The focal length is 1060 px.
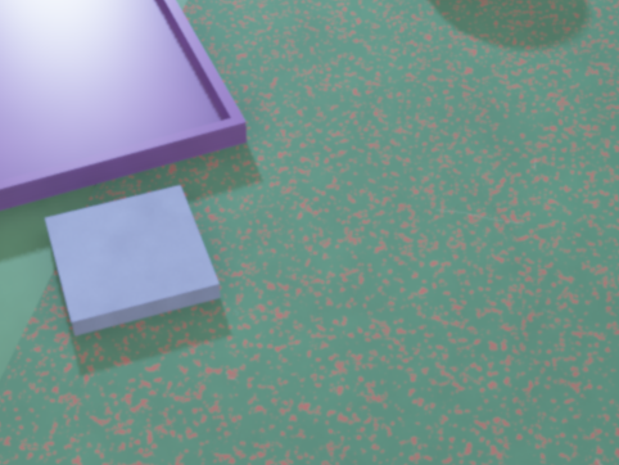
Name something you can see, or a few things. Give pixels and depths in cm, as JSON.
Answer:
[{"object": "tile", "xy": [131, 260], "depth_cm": 47.9}]

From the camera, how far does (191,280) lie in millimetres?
471

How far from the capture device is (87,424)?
43.0 centimetres

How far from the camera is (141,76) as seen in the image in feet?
1.908

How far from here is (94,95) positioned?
22.44 inches

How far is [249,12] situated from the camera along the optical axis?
628 mm

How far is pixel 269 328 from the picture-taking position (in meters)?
0.465

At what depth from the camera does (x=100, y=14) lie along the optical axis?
62.2 cm

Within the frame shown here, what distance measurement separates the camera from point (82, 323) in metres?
0.457
